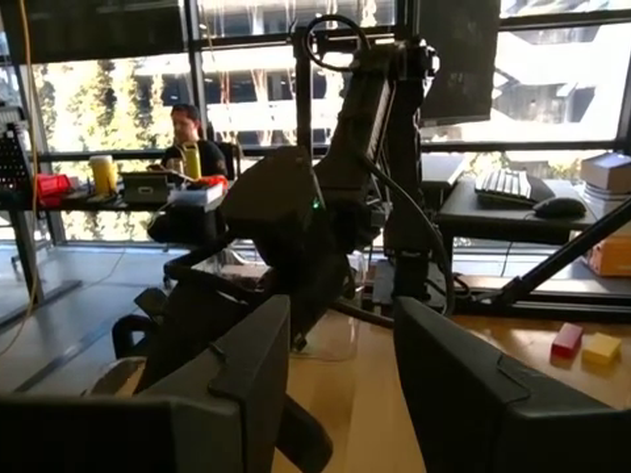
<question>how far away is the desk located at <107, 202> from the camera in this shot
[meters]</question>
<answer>Close to 2.07m.</answer>
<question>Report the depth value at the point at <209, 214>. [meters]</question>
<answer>Roughly 2.37m from the viewpoint.</answer>
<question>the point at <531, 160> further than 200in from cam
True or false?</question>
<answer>False.</answer>
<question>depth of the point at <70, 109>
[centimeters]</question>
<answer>It's about 343cm away.</answer>
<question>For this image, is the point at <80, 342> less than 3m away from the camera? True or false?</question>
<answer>True.</answer>
